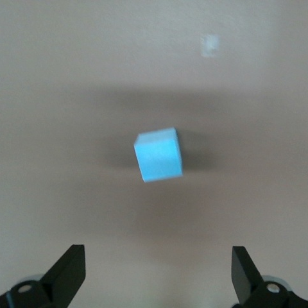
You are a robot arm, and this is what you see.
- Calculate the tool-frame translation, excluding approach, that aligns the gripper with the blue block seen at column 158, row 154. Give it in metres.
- Left: 0.015 m, up: 0.047 m
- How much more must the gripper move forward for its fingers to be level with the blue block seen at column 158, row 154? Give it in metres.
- Around 0.213 m
